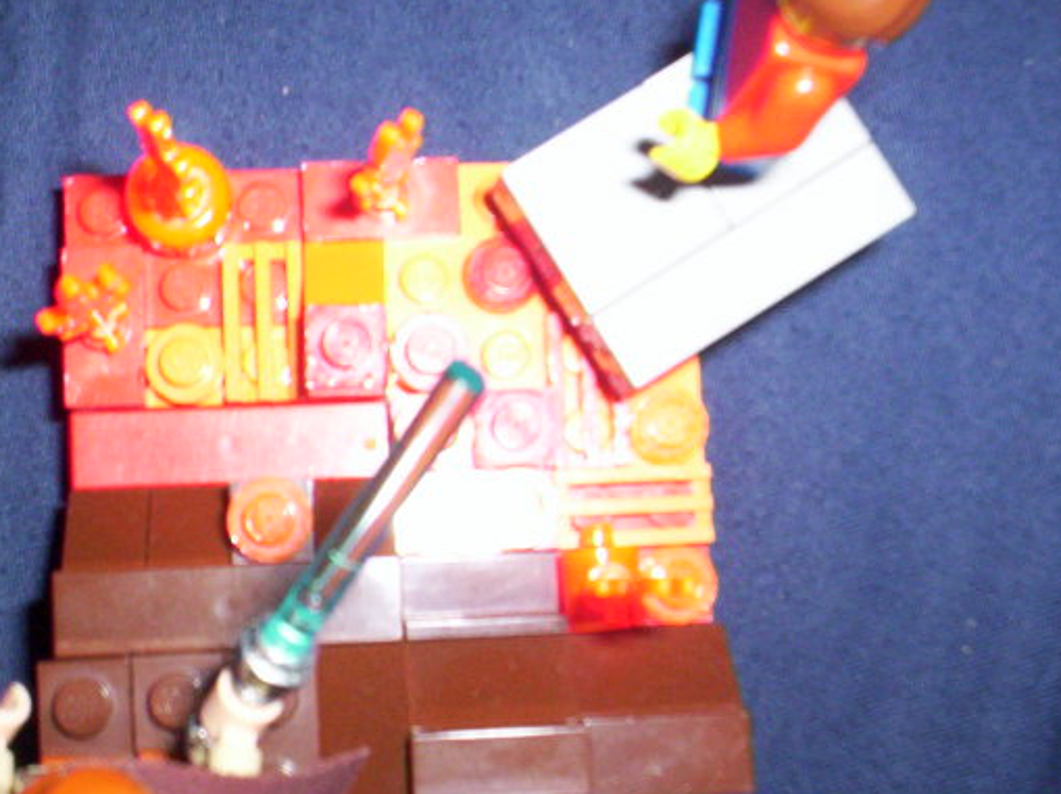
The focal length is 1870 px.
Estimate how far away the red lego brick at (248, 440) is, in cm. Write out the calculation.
Endpoints: (68, 454), (389, 442)
Physical size ≈ 3.3 cm
Apparent size = √((389 − 68)² + (454 − 442)²) = 321 px
Distance from the camera = focal length × physical size ÷ apparent size = 1870 × 3.3 ÷ 321 = 19.2 cm
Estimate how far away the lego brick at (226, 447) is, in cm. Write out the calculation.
Endpoints: (68, 453), (387, 440)
Physical size ≈ 3.3 cm
Apparent size = √((387 − 68)² + (453 − 440)²) = 319 px
Distance from the camera = focal length × physical size ÷ apparent size = 1870 × 3.3 ÷ 319 = 19.3 cm
